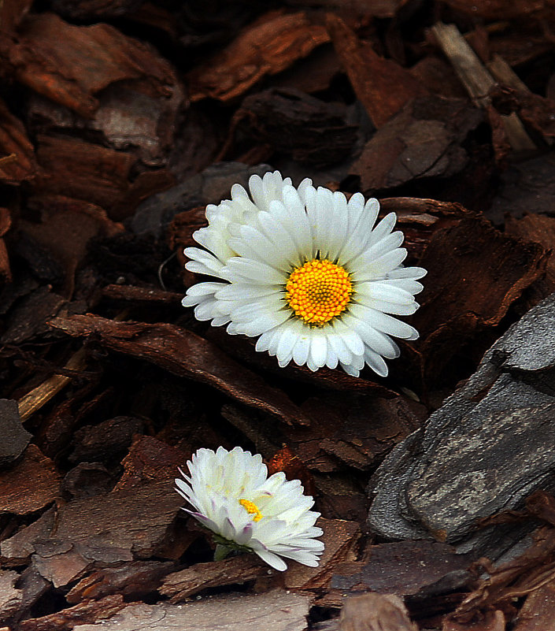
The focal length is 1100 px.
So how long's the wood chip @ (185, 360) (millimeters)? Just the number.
36
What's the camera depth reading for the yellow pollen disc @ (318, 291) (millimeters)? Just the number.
139
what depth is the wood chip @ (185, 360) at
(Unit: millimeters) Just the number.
144
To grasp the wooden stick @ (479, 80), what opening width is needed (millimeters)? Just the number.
5
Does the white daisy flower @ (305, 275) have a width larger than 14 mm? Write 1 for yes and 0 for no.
1
